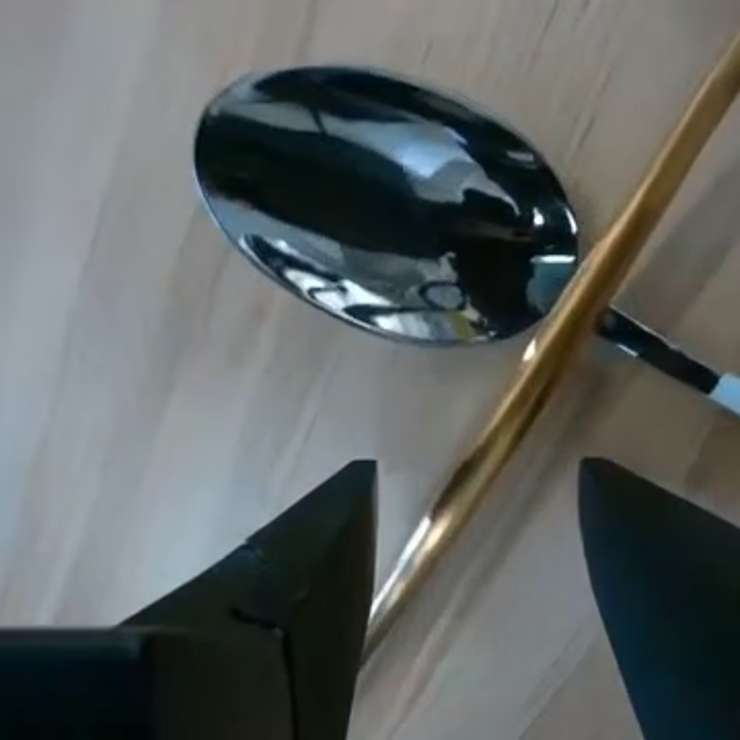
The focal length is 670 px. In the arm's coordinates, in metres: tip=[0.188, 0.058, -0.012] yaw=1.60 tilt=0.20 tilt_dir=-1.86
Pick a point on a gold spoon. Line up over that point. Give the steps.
Gold spoon: at (553, 371)
Going straight down, the gripper lands at: (485, 489)
Offset right in the picture ≈ 0.011 m
Offset up in the picture ≈ 0.021 m
Picture right, in the arm's axes = (cos(yaw), sin(yaw)) = (cos(1.60), sin(1.60)) = (-0.029, 1.000)
Picture up, in the arm's axes = (-sin(yaw), cos(yaw)) = (-1.000, -0.029)
Move = offset right · picture right + offset up · picture up = 0.011 · (-0.029, 1.000) + 0.021 · (-1.000, -0.029) = (-0.021, 0.010) m
Target = tip + move = (0.188, 0.058) + (-0.021, 0.010) = (0.167, 0.068) m
Distance to move = √((-0.021)² + 0.010²) = 0.023 m
Lined up to begin with (within 0.02 m)? 0.023 ≥ 0.02, so no
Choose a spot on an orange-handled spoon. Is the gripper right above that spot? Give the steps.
Orange-handled spoon: at (377, 206)
Going straight down, the gripper lands at: (485, 489)
Offset right in the picture ≈ -0.014 m
Offset up in the picture ≈ 0.045 m
Picture right, in the arm's axes = (cos(yaw), sin(yaw)) = (cos(1.60), sin(1.60)) = (-0.029, 1.000)
Picture up, in the arm's axes = (-sin(yaw), cos(yaw)) = (-1.000, -0.029)
Move = offset right · picture right + offset up · picture up = -0.014 · (-0.029, 1.000) + 0.045 · (-1.000, -0.029) = (-0.045, -0.015) m
Target = tip + move = (0.188, 0.058) + (-0.045, -0.015) = (0.143, 0.043) m
Distance to move = √((-0.045)² + (-0.015)²) = 0.047 m
Lined up (within 0.02 m)? 0.047 ≥ 0.02, so no
